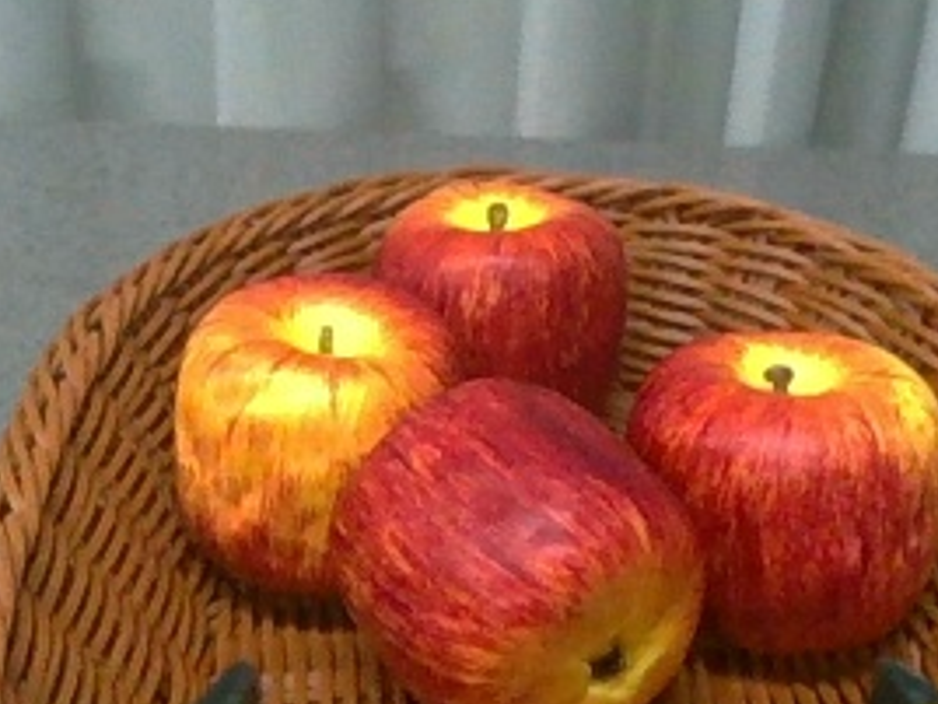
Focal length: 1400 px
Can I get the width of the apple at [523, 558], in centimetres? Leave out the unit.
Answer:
7.3
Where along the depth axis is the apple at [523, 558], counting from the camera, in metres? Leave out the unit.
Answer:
0.255
